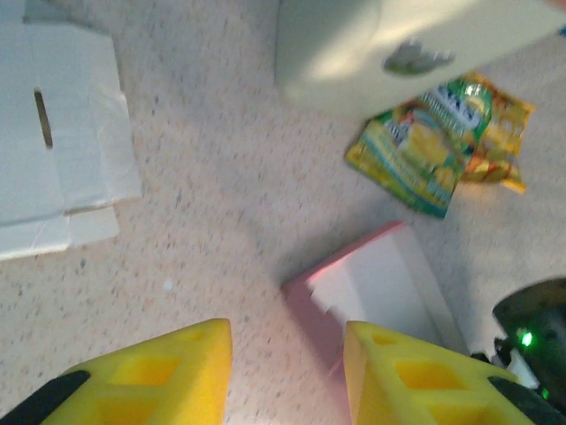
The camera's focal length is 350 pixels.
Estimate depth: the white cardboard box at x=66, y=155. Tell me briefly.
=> Approximately 9.4 inches.
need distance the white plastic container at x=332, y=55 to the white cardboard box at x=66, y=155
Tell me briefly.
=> 8.0 inches
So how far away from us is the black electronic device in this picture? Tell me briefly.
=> The depth is 8.2 inches.
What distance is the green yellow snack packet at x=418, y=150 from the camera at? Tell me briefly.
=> About 14.2 inches from the camera.
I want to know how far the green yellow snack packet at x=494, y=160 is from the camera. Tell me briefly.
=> That's 16.2 inches.
